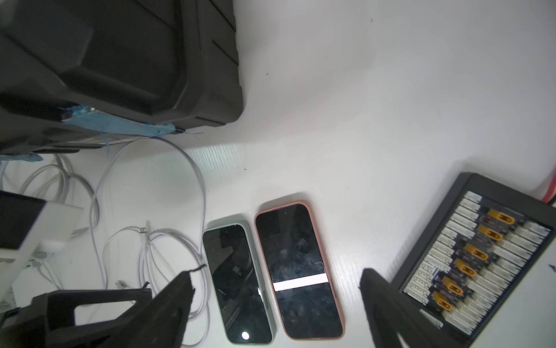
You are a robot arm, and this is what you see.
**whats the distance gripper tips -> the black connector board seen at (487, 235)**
~19.0 cm

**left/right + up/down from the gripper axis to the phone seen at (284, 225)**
right 1.0 cm, down 6.9 cm

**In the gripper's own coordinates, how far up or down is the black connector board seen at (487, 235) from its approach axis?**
down 2.9 cm

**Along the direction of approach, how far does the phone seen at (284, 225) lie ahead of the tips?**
~11.9 cm

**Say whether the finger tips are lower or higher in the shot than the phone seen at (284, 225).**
lower

